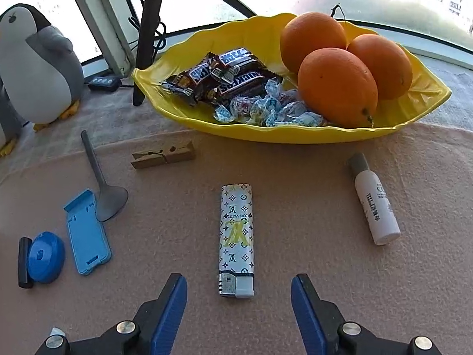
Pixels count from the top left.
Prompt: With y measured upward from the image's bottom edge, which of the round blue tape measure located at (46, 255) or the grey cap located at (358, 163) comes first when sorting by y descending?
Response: the grey cap

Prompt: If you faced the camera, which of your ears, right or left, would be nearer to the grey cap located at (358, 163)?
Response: left

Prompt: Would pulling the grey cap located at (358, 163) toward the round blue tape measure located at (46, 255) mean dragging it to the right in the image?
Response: no

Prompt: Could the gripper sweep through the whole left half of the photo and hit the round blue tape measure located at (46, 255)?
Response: yes

